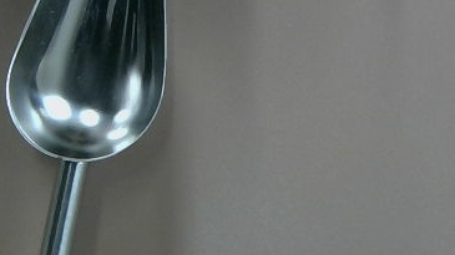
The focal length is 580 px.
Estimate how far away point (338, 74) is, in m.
0.40
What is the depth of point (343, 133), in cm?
40.3
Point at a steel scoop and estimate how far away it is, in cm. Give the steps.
Position in the image: (91, 75)
Endpoints: (7, 95), (130, 145)
Apparent span = sqrt((130 - 7)^2 + (145 - 95)^2) = 133 px
Actual span ≈ 8.2 cm
Depth = focal length * actual span / apparent span = 580 * 8.2 / 133 = 35.8 cm
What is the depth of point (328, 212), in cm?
40.5
